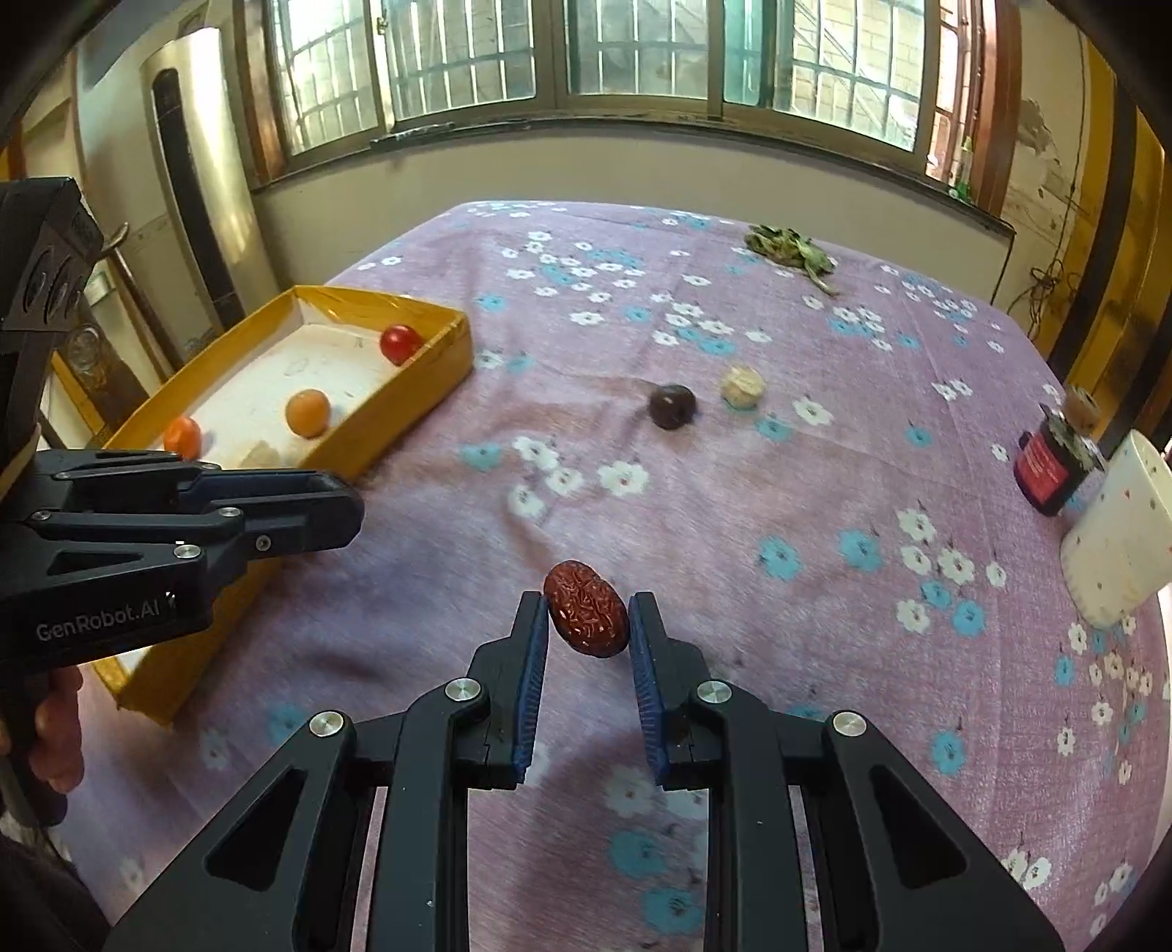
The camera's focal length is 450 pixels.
### For a two-finger grasp, how wide is the wrinkled red date?
The wrinkled red date is roughly 1.9 centimetres across.

### Of the wrinkled red date and the yellow box, which lies nearer to the camera?
Between the wrinkled red date and the yellow box, the one closer to the camera is the wrinkled red date.

